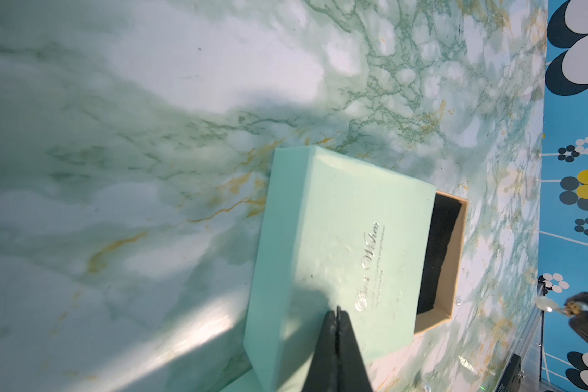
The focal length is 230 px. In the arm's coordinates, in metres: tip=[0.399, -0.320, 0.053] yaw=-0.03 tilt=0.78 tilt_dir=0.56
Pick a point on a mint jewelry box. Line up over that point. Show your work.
Mint jewelry box: pixel (345, 233)
Where the gripper would land: (285, 293)
Gap right in the picture ≈ 0.010 m
Gap up in the picture ≈ 0.035 m
Picture right, in the arm's axes = (cos(yaw), sin(yaw)) = (cos(-0.03), sin(-0.03)) = (1.000, -0.030)
Picture up, in the arm's axes = (-sin(yaw), cos(yaw)) = (0.030, 1.000)
Move = gap right * picture right + gap up * picture up = 0.010 * (1.000, -0.030) + 0.035 * (0.030, 1.000) = (0.011, 0.035) m
Target = tip + move = (0.399, -0.320) + (0.011, 0.035) = (0.410, -0.285) m
Distance to move = sqrt(0.011^2 + 0.035^2) = 0.037 m
Lined up before moving (within 0.02 m)? 0.037 >= 0.02, so no
